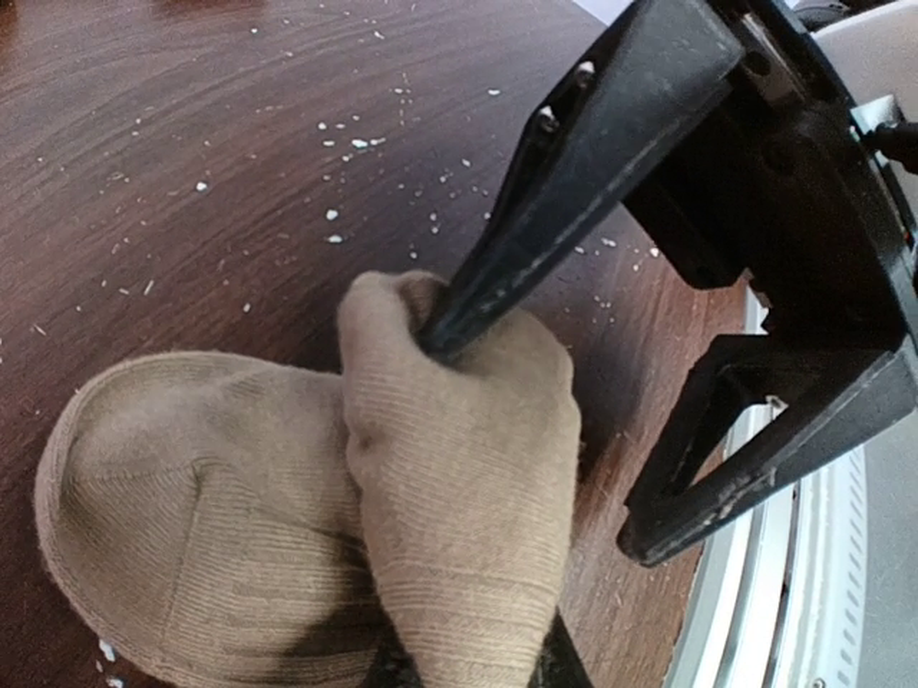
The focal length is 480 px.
[request] what correction lines the end effector up with the light tan-brown ribbed fabric sock located at x=464, y=452? horizontal and vertical
I need it in centimetres. Round it.
[reply] About 0 cm to the left and 4 cm up.
[request] So how far away from us is the light tan-brown ribbed fabric sock located at x=464, y=452 in this picture? I need it in centimetres. Round it.
[reply] About 7 cm from the camera.
